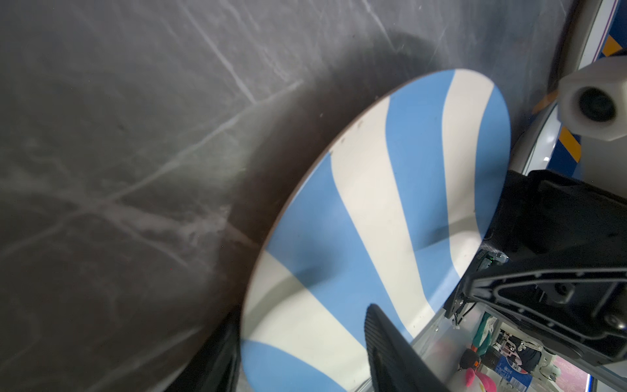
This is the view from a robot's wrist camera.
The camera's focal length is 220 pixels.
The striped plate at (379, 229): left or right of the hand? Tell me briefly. To grasp the striped plate at (379, 229), the jaws have to slide right.
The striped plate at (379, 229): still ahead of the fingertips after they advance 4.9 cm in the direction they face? no
